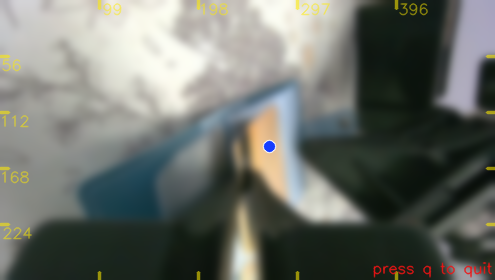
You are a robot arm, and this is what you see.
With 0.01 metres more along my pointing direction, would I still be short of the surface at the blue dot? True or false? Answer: true
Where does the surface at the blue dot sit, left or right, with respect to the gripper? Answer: right
